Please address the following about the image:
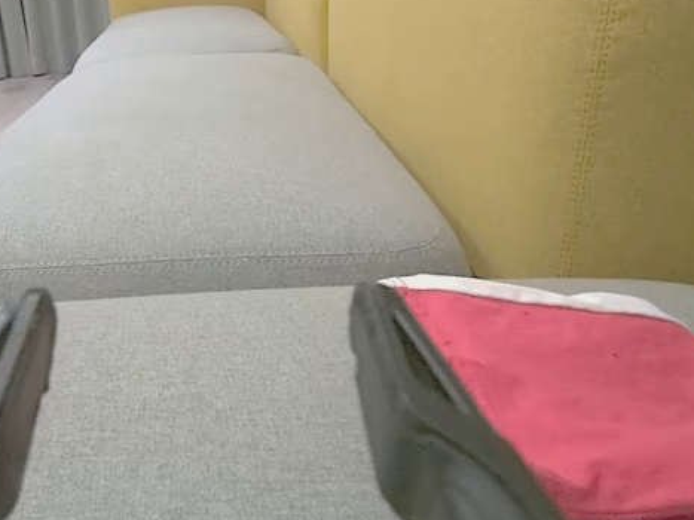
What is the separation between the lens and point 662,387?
1.101 feet

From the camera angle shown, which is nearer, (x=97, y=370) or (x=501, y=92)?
(x=97, y=370)

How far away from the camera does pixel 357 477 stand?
300 millimetres

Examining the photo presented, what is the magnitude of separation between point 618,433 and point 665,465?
23 mm

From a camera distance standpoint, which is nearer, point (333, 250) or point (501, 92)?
point (333, 250)

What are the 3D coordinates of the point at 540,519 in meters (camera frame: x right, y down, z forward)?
(0.017, 0.024, 0.073)

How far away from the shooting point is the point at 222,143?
2.710 ft

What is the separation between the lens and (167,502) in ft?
0.903

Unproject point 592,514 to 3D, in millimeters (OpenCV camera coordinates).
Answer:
(72, 77, 239)

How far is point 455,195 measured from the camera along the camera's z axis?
2.700ft

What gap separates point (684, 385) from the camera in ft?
1.124

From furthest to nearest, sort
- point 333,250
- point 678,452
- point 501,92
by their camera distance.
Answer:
1. point 501,92
2. point 333,250
3. point 678,452

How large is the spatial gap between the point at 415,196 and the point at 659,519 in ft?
1.725

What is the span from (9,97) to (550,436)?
318.6 centimetres

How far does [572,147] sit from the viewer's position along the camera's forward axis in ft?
2.086

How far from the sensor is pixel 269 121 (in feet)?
3.067

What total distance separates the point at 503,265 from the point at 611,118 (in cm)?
17.2

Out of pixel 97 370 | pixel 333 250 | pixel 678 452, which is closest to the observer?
pixel 678 452

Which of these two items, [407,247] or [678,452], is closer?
[678,452]

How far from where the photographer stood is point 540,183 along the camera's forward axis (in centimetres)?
66.9

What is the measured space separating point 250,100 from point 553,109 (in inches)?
20.78

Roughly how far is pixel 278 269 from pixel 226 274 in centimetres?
4.5

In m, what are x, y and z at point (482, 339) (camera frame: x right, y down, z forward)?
(0.055, 0.033, 0.327)
